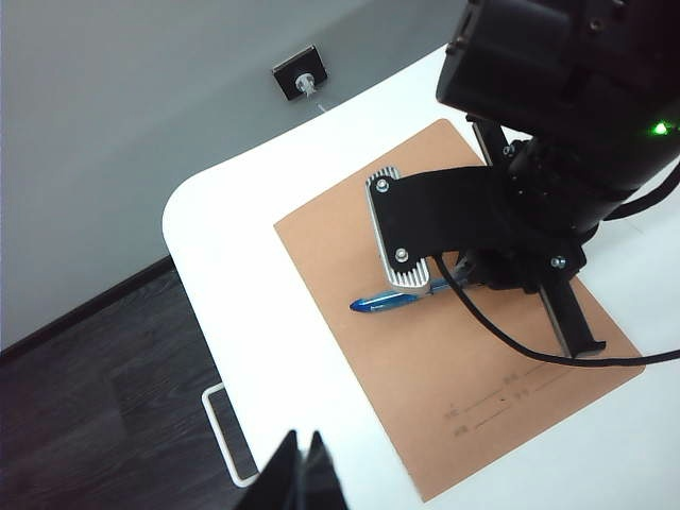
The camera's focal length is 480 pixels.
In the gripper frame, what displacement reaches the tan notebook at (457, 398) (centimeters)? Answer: 9 cm to the right; 18 cm down; 19 cm forward
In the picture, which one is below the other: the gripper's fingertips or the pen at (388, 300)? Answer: the gripper's fingertips
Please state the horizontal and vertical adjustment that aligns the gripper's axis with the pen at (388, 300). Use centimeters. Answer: 4 cm to the right; 14 cm down
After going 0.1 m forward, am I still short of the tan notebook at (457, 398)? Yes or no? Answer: yes
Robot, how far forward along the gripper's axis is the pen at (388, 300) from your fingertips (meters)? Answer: 0.25 m
